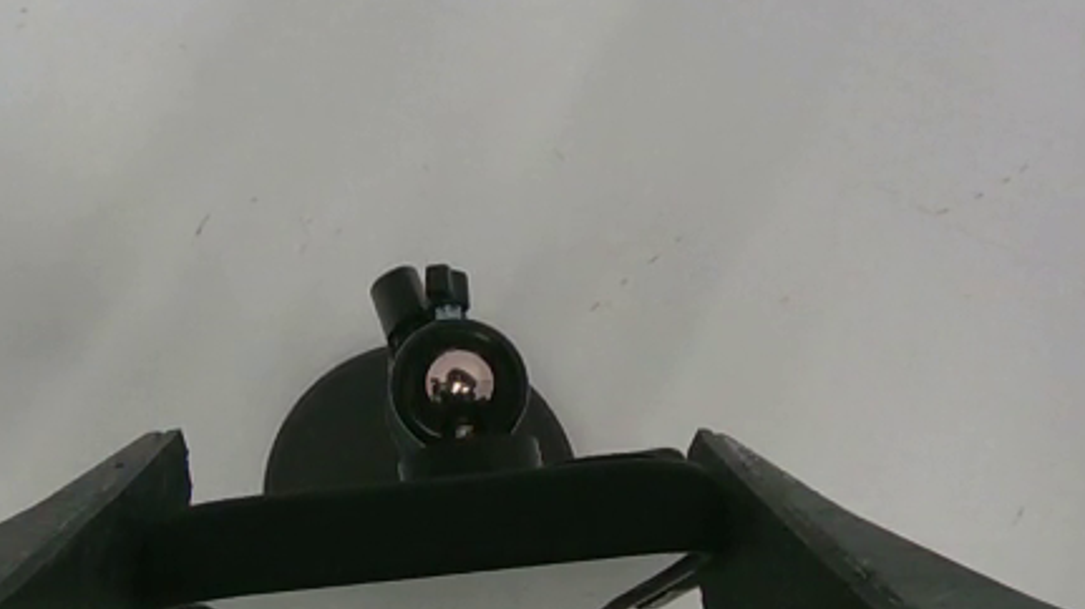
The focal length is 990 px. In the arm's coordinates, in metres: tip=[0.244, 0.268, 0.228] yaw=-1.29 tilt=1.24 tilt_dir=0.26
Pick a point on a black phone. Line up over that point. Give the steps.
Black phone: at (436, 524)
Going straight down, the gripper lands at: (419, 598)
Offset right in the image ~ -0.002 m
Offset up in the image ~ -0.013 m (measured parallel to the ground, though from here the point appears above the landing spot)
Image right, in the arm's axes = (cos(yaw), sin(yaw)) = (cos(-1.29), sin(-1.29)) = (0.277, -0.961)
Image up, in the arm's axes = (-sin(yaw), cos(yaw)) = (0.961, 0.277)
Move = offset right * image right + offset up * image up = -0.002 * (0.277, -0.961) + (-0.013) * (0.961, 0.277) = (-0.013, -0.002) m
Target = tip + move = (0.244, 0.268) + (-0.013, -0.002) = (0.231, 0.266) m
Length of the move = sqrt((-0.013)**2 + (-0.002)**2) = 0.013 m
Already lined up (within 0.02 m)? 0.013 < 0.02, so yes
